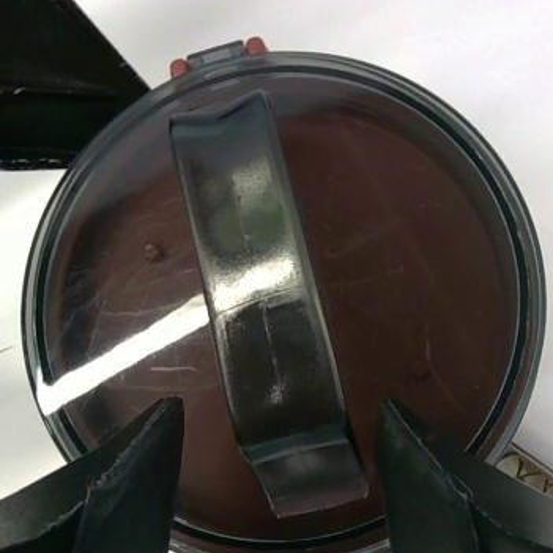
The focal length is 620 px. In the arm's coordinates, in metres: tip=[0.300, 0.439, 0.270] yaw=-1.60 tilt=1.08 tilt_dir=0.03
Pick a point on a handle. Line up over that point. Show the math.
Handle: at (268, 326)
Spot straight below the gripper: (276, 409)
Gap right in the image ≈ 0.004 m
Gap up in the image ≈ 0.013 m
Image right, in the arm's axes = (cos(yaw), sin(yaw)) = (cos(-1.60), sin(-1.60)) = (-0.029, -1.000)
Image up, in the arm's axes = (-sin(yaw), cos(yaw)) = (1.000, -0.029)
Move = gap right × image right + gap up × image up = 0.004 × (-0.029, -1.000) + 0.013 × (1.000, -0.029) = (0.013, -0.004) m
Target = tip + move = (0.300, 0.439) + (0.013, -0.004) = (0.313, 0.435) m
Distance to move = √(0.013² + (-0.004)²) = 0.014 m
Already lined up (within 0.02 m)? 0.014 < 0.02, so yes
